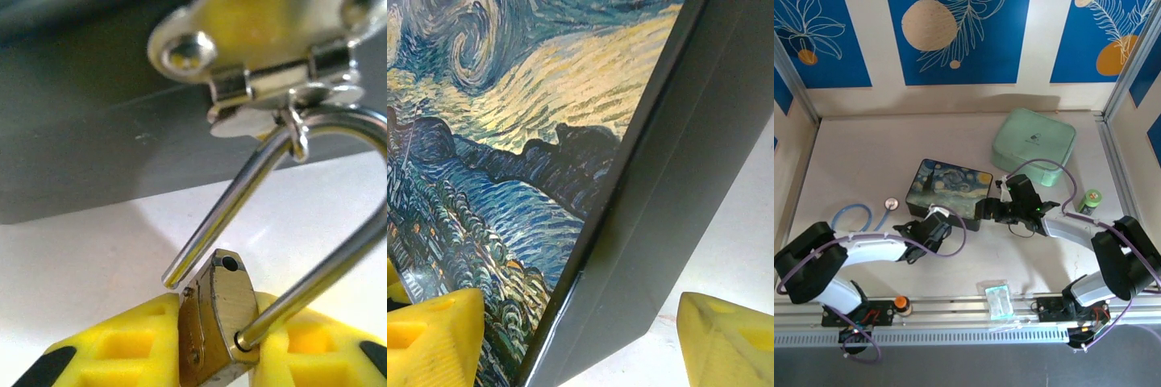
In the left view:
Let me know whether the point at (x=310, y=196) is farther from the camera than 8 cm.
Yes
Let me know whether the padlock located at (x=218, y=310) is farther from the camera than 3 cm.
Yes
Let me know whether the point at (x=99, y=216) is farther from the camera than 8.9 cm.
Yes
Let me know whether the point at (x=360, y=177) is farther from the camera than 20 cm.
No
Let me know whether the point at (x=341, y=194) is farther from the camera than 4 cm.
Yes
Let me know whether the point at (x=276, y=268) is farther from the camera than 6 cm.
Yes
